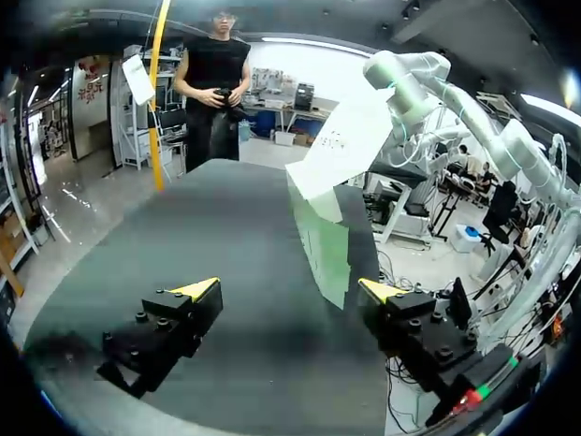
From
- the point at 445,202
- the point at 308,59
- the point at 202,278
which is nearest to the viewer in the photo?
the point at 202,278

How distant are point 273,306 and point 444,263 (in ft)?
6.95

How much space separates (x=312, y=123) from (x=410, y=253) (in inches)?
139.92

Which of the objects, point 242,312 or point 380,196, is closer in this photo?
point 242,312

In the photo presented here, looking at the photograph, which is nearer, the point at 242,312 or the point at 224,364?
the point at 224,364

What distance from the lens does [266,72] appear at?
390.7 cm

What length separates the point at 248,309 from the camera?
0.31m

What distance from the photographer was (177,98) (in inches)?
106.29

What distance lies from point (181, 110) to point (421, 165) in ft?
8.15

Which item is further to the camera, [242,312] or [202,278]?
[202,278]

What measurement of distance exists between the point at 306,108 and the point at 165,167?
3.15 meters

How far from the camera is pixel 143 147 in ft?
7.23

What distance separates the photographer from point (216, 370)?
0.21 m

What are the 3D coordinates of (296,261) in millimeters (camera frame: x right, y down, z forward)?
(12, 93, 414)

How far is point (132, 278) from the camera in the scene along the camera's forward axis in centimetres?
29.1

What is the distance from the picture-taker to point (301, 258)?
42.4 cm

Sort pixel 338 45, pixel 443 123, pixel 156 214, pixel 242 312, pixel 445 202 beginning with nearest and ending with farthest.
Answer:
pixel 242 312, pixel 156 214, pixel 443 123, pixel 445 202, pixel 338 45

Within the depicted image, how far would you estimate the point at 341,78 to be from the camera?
3.66 meters

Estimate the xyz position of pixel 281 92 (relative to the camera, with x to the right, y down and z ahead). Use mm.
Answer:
(-228, -3073, 4130)

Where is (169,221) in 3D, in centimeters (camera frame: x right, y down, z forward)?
(-31.7, 1.1, 45.2)

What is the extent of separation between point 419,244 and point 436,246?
288mm

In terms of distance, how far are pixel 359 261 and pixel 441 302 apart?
0.89 metres

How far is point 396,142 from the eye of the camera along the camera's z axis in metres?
0.40
